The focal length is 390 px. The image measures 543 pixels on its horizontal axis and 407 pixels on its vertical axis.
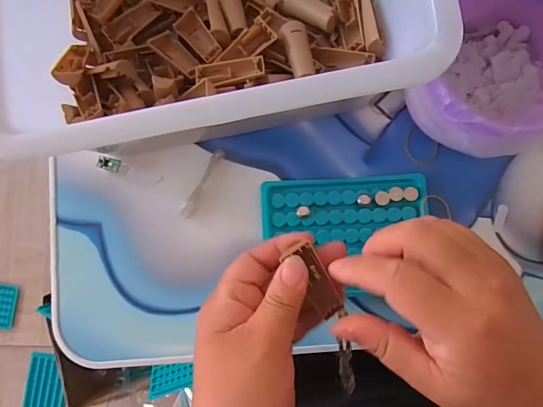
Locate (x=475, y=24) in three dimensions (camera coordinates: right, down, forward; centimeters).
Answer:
(15.0, -13.2, 28.5)

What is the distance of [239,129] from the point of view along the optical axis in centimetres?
33.3

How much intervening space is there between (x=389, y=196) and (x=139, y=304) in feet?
0.73

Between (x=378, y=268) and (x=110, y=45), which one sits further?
(x=110, y=45)

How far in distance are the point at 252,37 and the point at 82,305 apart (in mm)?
257

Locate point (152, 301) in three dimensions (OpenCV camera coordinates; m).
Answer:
(-0.098, 0.080, 0.320)

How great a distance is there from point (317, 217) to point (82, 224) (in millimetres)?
200

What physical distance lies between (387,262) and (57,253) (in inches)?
10.96

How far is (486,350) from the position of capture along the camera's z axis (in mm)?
174

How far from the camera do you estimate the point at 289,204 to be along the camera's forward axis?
1.054 feet

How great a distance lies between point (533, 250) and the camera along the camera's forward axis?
30.6 cm

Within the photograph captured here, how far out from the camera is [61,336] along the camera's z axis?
323 millimetres

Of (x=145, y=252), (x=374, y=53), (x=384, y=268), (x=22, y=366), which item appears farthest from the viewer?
(x=22, y=366)

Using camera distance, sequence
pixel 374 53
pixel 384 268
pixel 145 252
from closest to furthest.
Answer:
pixel 384 268 < pixel 374 53 < pixel 145 252

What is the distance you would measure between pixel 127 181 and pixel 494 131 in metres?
0.28

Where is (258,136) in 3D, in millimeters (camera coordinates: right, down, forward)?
(-11, -57, 333)

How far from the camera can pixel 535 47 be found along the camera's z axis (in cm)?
28.9

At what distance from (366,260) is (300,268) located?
4.1cm

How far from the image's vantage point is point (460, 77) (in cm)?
30.4

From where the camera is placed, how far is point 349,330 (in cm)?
20.3

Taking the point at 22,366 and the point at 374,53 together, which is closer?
the point at 374,53

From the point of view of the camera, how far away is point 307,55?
0.948ft

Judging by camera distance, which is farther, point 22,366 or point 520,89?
point 22,366
